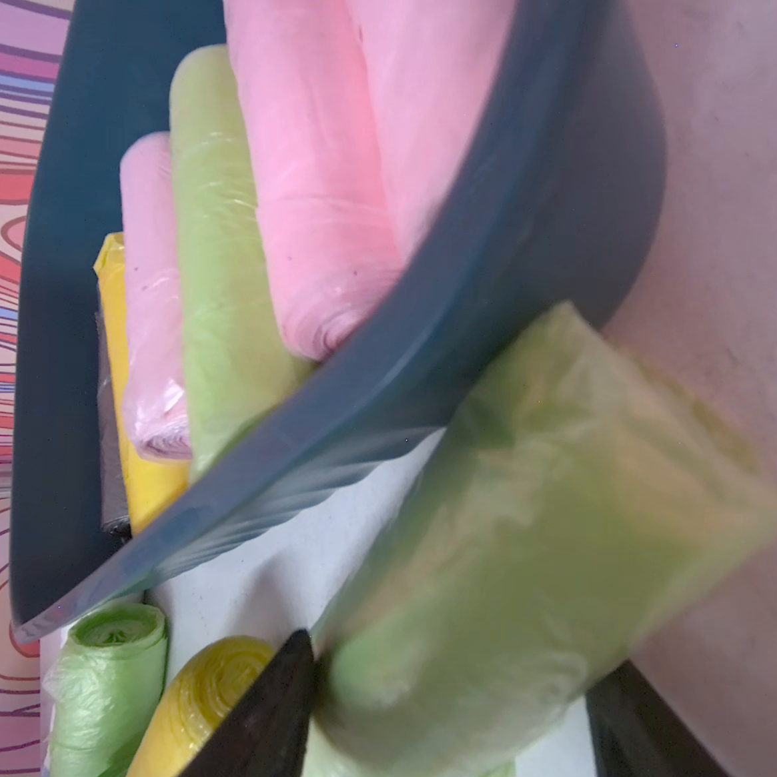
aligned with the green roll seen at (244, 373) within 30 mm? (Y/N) N.
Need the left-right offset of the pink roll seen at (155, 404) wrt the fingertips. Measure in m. Left 0.107 m.
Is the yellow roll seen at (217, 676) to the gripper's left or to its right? Left.
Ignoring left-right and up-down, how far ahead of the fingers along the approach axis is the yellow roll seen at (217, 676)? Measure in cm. ~4.2 cm.
